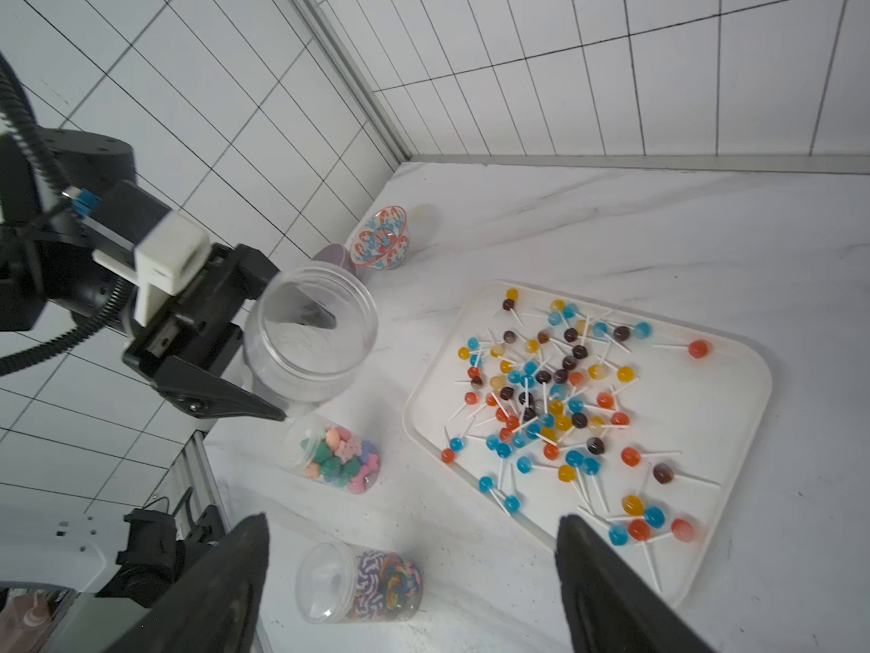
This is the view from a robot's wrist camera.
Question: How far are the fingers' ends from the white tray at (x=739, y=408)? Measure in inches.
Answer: 12.9

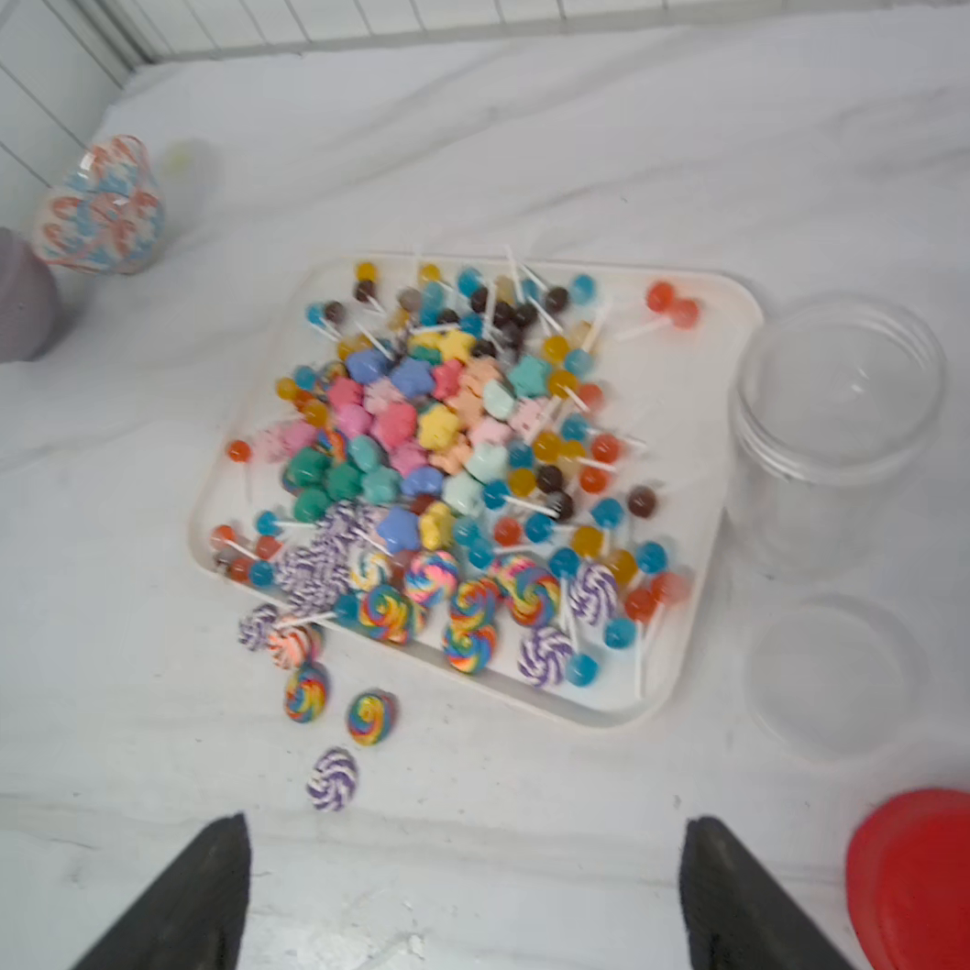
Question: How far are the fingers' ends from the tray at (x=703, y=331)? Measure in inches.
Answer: 11.3

